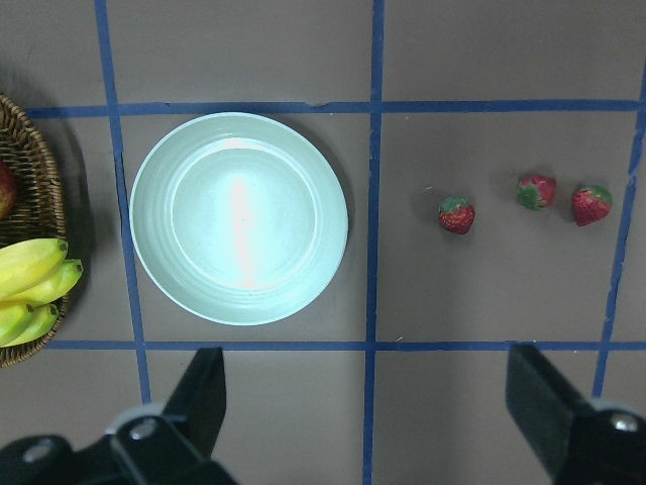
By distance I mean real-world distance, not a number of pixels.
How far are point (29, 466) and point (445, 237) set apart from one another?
0.405 meters

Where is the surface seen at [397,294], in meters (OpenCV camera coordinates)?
(0.066, 0.053, 0.470)

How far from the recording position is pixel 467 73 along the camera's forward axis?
0.414 meters

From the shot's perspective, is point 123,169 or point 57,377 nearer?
point 123,169

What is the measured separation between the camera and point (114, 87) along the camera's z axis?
42.3 centimetres

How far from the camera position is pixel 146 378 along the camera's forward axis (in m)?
0.500

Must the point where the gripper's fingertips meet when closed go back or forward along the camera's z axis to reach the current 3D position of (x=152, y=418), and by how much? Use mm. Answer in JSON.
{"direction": "back", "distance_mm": 55}

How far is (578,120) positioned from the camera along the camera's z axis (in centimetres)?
42.3

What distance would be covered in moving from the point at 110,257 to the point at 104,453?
15.99 inches

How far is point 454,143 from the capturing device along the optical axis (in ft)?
1.412

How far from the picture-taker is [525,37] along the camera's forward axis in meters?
0.405

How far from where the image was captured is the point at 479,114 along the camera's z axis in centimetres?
42.3

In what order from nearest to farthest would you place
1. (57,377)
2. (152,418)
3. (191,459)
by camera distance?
(191,459) < (152,418) < (57,377)

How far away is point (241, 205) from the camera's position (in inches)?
17.44

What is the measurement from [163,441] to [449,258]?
394mm

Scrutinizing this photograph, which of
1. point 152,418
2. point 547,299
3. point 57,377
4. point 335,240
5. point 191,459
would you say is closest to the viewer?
point 191,459

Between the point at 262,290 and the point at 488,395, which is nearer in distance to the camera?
the point at 262,290

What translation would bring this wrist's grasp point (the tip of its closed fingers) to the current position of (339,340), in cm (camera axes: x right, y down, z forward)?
(-0.2, 6.3, 32.5)

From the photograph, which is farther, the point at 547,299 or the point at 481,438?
the point at 481,438

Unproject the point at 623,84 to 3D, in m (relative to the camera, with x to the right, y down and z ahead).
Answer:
(0.258, -0.138, 0.414)

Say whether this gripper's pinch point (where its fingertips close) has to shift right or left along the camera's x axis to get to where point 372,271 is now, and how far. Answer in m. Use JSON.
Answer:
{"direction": "right", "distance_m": 0.030}

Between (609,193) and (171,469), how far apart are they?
1.476ft

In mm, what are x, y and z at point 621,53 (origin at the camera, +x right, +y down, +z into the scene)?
(252, -163, 407)

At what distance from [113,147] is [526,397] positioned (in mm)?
420

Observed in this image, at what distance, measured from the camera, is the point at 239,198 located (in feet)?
1.448

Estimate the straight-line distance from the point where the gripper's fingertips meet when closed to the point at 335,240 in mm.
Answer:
282

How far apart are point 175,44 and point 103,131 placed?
104mm
